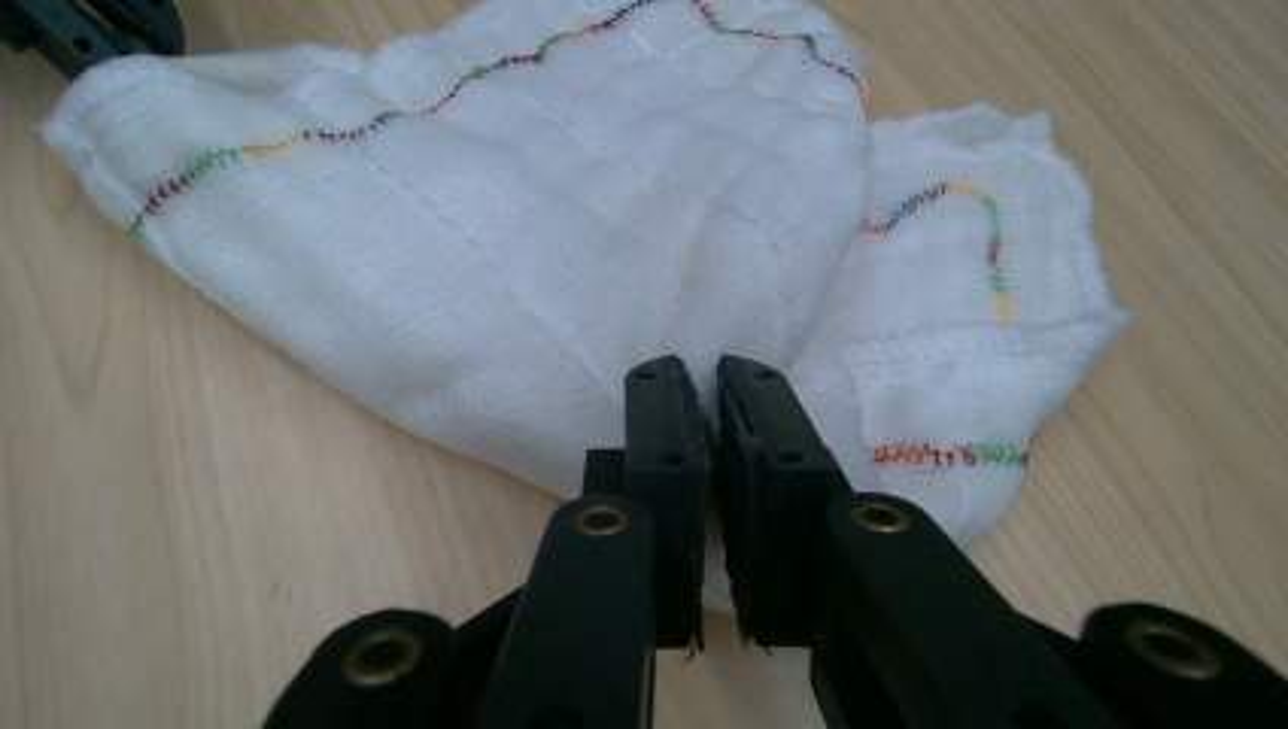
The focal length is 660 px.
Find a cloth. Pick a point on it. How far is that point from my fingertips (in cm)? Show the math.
Where the fingertips would meet: pixel (694, 415), depth ≈ 11.2 cm
Cloth: pixel (566, 192), depth ≈ 14.5 cm
Ahead = object depth - fingertip depth = 14.5 - 11.2 = 3.3 cm
Right of the fingertips ≈ -2.5 cm
Down from the fingertips ≈ -4.6 cm
Distance = √(ahead² + right² + down²) = √(3.3² + (-2.5)² + (-4.6)²) = 6.2 cm
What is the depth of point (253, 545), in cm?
12.8
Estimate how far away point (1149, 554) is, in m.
0.150
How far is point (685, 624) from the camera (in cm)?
7.7
